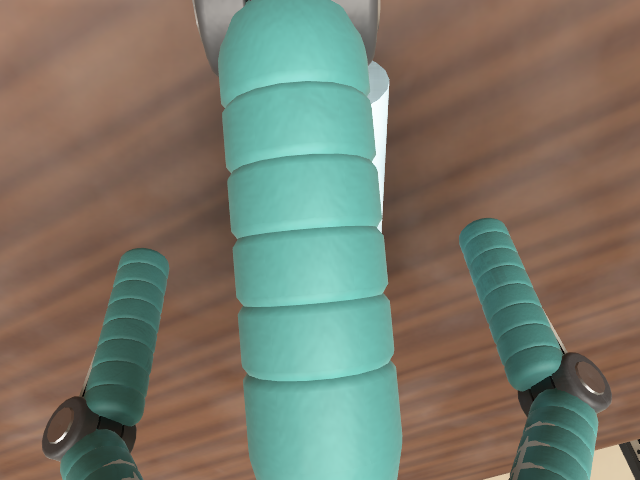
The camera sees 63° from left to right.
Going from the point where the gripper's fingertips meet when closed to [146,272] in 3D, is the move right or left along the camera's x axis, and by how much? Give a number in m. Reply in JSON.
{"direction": "left", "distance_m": 0.044}

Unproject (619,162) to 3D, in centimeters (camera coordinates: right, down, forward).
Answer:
(9.7, -2.5, 16.8)

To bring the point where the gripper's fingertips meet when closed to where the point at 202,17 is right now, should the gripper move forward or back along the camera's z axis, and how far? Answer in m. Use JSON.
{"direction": "back", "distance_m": 0.087}

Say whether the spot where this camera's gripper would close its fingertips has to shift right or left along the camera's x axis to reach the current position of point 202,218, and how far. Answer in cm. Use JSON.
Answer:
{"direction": "left", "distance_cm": 3.6}

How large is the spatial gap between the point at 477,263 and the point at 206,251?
95 millimetres

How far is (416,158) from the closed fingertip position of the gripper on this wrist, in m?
0.05

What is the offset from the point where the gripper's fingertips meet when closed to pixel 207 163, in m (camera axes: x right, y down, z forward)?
(-0.032, -0.006, 0.030)

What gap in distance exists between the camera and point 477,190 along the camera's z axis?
0.17m

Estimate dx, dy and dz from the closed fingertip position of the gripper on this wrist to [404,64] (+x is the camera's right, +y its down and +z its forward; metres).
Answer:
(0.026, -0.031, 0.011)

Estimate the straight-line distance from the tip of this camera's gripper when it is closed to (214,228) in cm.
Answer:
6.0

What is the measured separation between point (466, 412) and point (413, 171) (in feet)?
0.53

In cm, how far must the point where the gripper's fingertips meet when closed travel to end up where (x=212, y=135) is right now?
3.9

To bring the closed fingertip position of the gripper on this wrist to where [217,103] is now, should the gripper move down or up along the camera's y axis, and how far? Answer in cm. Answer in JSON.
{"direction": "up", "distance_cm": 2.2}

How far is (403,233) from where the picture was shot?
7.28 inches

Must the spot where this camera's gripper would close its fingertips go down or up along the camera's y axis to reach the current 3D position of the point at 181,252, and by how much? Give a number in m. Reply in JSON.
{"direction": "down", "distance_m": 0.022}

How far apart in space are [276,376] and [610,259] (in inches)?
7.64

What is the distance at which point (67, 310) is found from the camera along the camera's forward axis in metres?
0.20

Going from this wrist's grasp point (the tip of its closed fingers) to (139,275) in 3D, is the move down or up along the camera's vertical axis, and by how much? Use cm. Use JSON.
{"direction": "down", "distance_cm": 2.7}

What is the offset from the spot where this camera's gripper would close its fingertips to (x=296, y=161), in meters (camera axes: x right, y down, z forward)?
(0.001, 0.011, -0.090)

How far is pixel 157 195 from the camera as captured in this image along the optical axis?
169 mm
